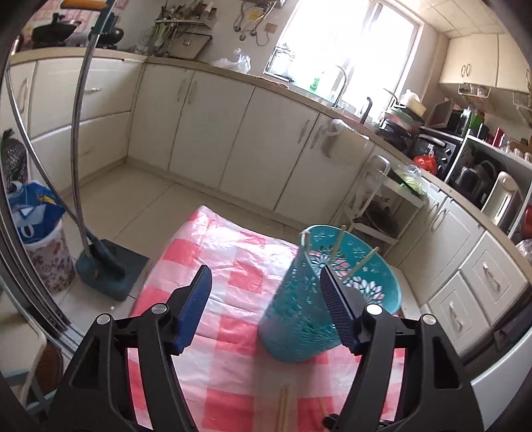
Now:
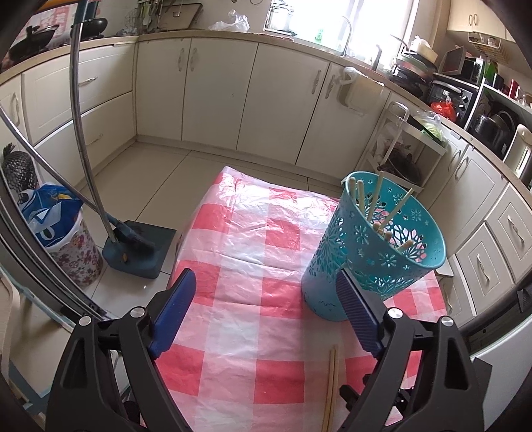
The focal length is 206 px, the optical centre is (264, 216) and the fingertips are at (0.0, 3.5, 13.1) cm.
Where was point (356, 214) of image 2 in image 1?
[307, 265]
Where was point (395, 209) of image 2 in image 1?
[356, 262]
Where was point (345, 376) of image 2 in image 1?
[297, 414]
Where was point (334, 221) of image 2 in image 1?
[290, 269]
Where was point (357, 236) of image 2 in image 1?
[306, 284]
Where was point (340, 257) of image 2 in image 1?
[291, 302]
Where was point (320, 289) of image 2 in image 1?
[273, 331]
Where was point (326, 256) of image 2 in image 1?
[279, 300]
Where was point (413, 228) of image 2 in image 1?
[371, 279]
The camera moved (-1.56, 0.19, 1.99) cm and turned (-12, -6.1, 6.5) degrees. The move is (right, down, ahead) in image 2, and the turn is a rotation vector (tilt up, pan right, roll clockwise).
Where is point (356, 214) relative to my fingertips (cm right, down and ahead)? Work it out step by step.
Match in image 1: (307, 265)
Lens distortion: too large to triangulate
Depth by eye ~ 15.3 cm
Right of the camera ~ 7.4 cm
Down from the camera ~ -0.1 cm
From the fingertips = (right, down, depth) - fingertips = (7.4, -0.1, 15.3) - (0.0, 3.5, 13.1) = (7.4, -3.6, 2.2) cm
Between the fingers? no
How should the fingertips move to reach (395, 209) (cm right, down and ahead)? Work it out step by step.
Match in image 1: (356, 262)
Lens distortion: too large to triangulate
Depth by eye ~ 20.6 cm
Right of the camera ~ 15.4 cm
Down from the camera ~ -0.8 cm
From the fingertips = (right, down, depth) - fingertips = (15.4, -0.8, 20.6) - (0.0, 3.5, 13.1) = (15.4, -4.3, 7.5) cm
Between the fingers? no
